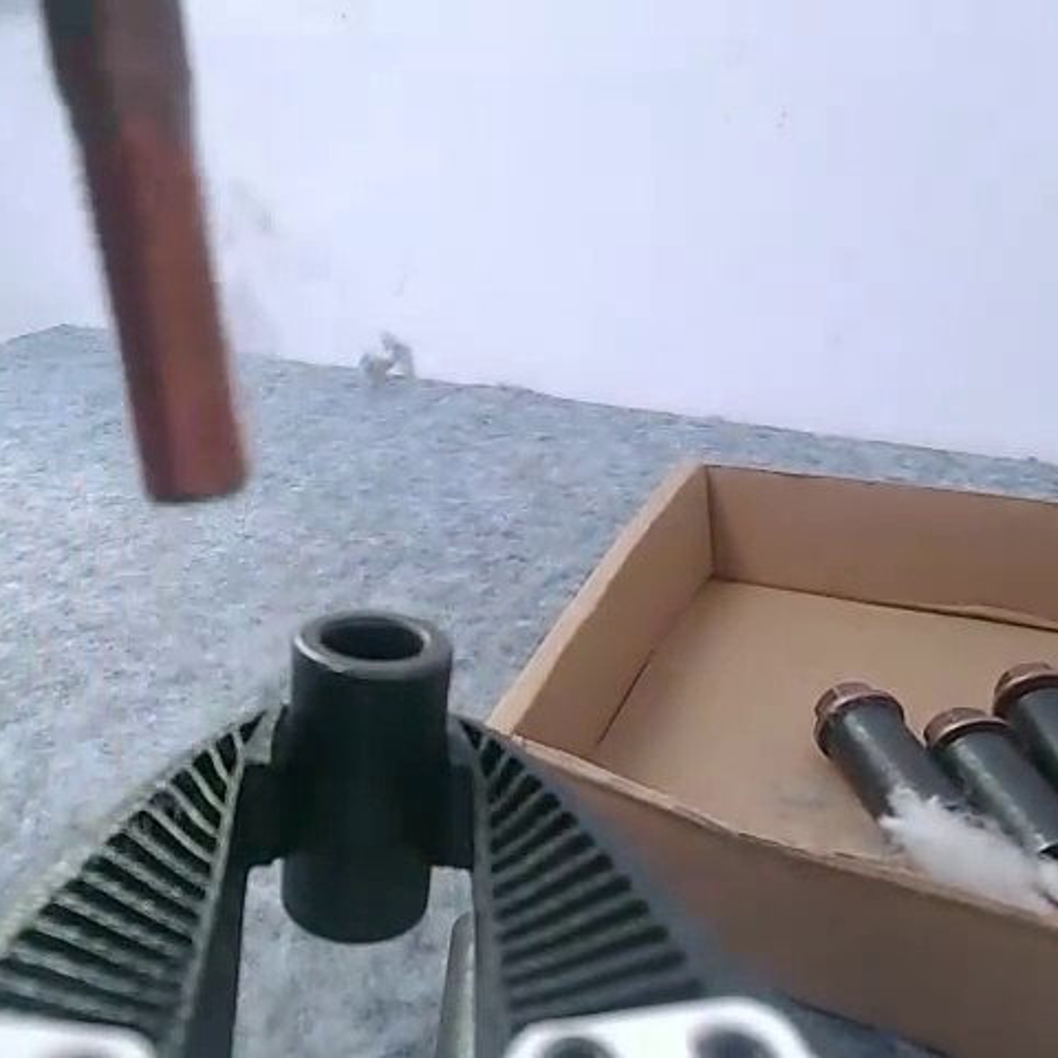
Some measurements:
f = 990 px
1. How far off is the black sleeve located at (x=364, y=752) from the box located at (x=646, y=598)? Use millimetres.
~178 millimetres
